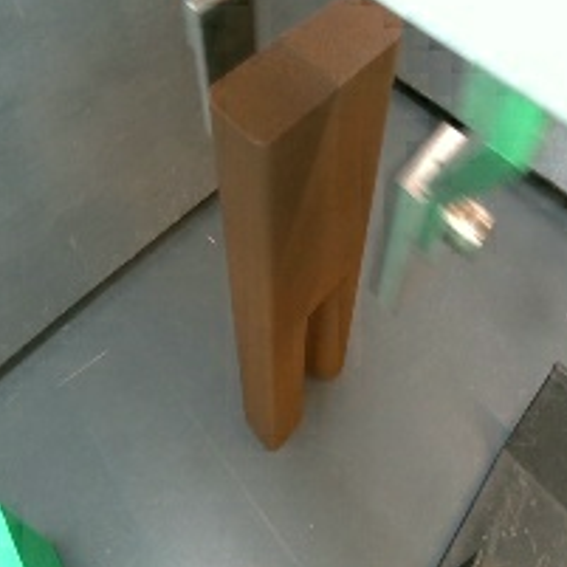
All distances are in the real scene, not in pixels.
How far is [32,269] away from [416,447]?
219 millimetres

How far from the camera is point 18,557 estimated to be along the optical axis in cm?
15.6

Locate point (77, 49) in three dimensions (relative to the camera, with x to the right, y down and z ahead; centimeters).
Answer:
(-11.8, -10.1, 25.0)

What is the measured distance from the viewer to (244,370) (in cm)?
19.2

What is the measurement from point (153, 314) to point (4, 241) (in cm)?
8.4

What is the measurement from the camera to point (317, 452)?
0.735 feet

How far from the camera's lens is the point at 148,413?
23.4 cm

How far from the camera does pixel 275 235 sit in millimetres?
125

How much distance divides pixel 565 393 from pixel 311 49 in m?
0.171

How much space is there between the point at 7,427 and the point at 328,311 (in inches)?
6.86

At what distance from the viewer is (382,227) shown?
0.960 ft

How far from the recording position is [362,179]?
151mm

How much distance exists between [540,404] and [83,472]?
224 millimetres

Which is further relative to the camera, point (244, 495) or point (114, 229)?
point (114, 229)

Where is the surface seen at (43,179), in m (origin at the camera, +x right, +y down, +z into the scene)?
(-0.134, -0.044, 0.244)

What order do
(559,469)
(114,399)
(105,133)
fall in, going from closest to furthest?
(559,469) < (114,399) < (105,133)

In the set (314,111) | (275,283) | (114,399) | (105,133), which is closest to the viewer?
(314,111)

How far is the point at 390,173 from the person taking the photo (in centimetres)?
31.5

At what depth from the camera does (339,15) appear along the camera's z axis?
0.424 feet

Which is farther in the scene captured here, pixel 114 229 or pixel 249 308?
pixel 114 229

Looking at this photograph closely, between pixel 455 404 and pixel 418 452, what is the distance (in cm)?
3.1

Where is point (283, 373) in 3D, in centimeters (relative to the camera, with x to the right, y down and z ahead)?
(0.0, 2.8, 18.0)
